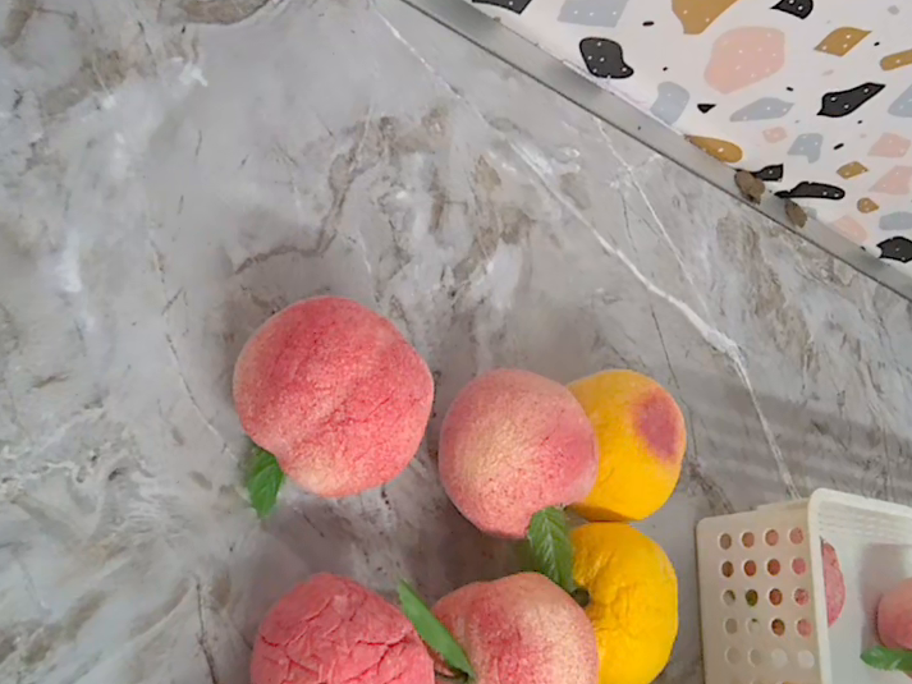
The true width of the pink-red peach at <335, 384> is 7.2 cm.
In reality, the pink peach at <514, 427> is 6.8 cm wide.
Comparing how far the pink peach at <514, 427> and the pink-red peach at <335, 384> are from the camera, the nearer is the pink-red peach.
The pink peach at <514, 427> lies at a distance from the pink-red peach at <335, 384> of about 8.9 cm.
